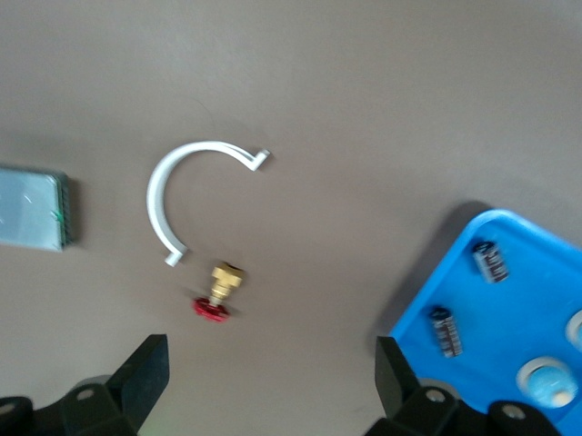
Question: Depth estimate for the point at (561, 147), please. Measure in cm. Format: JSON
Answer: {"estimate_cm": 41.8}

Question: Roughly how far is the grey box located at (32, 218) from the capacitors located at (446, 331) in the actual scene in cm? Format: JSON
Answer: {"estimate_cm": 55.5}

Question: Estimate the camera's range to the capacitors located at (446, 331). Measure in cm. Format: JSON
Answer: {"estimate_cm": 46.0}

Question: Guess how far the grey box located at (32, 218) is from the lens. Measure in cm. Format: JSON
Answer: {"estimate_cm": 44.7}

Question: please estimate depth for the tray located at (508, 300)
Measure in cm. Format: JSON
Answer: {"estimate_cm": 47.3}

